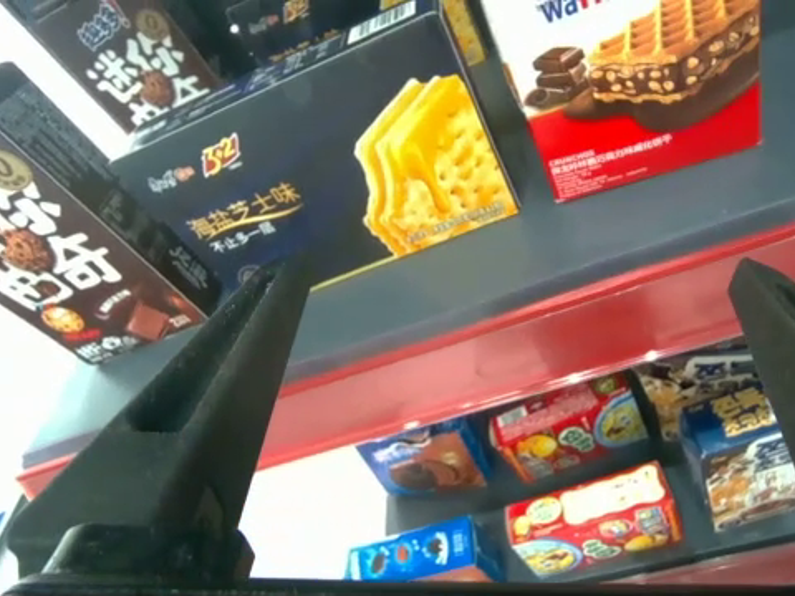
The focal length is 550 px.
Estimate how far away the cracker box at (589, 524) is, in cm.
49.1
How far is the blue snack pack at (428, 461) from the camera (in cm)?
63.6
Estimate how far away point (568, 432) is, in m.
0.58
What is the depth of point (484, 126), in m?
0.25
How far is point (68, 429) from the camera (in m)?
0.30
